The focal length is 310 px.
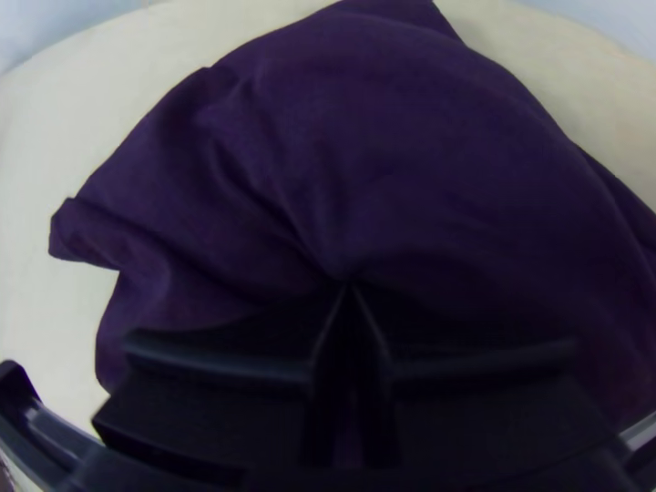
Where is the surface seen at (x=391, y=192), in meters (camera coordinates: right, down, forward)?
(0.019, -0.016, 0.093)

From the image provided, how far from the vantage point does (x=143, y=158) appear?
10.9 cm

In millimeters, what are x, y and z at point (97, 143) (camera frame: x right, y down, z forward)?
(-105, -41, 107)

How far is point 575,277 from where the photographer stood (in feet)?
0.274

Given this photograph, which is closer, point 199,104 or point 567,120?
point 567,120

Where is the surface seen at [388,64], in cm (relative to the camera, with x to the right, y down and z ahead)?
(2.0, -6.1, 9.1)

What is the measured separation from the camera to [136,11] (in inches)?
4.28

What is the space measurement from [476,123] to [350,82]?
0.044 metres

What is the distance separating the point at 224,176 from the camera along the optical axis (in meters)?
0.107

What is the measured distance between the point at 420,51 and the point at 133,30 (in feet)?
0.462

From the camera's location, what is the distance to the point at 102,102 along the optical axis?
10.8cm

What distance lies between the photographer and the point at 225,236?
0.105 meters

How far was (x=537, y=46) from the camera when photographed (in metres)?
0.078

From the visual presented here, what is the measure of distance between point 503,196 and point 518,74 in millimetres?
44

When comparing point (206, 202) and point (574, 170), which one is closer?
point (574, 170)

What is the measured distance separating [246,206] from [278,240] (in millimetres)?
16

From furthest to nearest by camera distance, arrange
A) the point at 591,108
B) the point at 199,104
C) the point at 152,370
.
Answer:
the point at 199,104 → the point at 591,108 → the point at 152,370

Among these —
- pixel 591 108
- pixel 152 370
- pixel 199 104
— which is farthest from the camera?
pixel 199 104

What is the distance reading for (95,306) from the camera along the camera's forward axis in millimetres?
105

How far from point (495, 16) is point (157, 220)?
0.152 meters

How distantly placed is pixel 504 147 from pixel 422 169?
29mm

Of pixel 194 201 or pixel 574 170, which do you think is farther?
pixel 194 201

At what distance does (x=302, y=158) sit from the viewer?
98 mm
